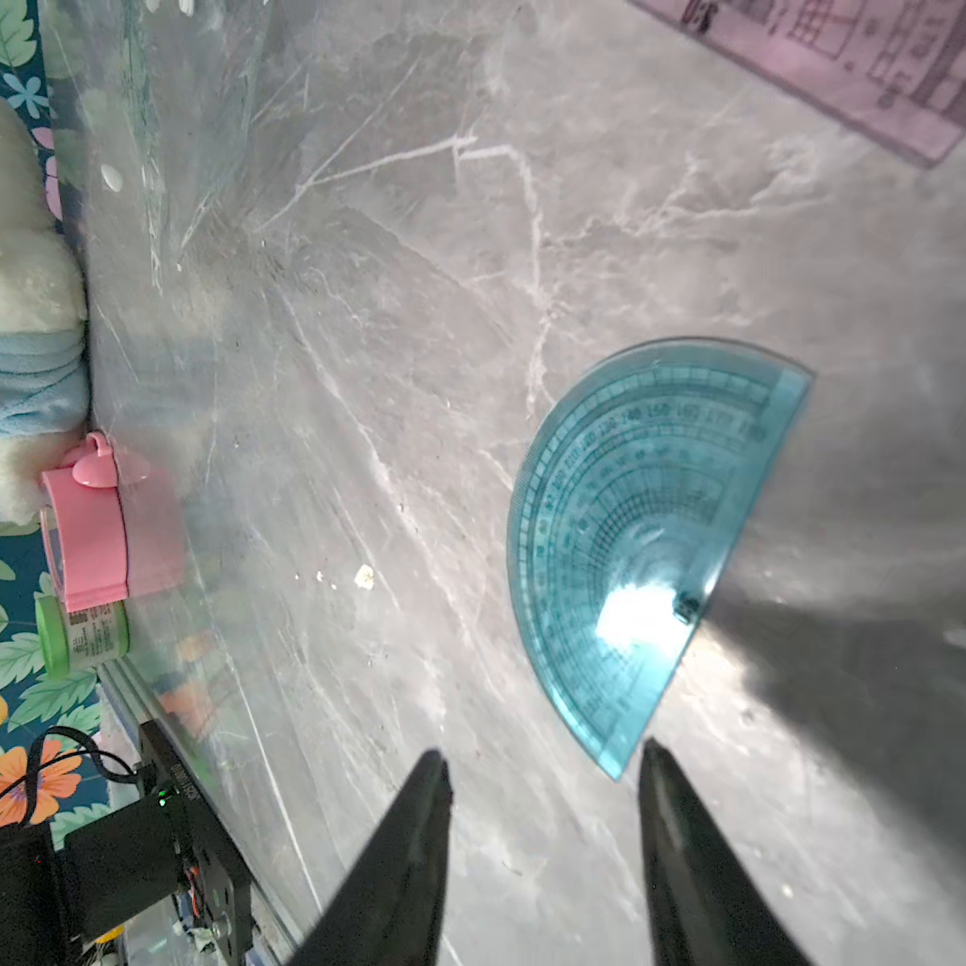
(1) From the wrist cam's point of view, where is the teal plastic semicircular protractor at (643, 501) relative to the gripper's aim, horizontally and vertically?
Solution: 2.4 cm to the right, 2.9 cm up
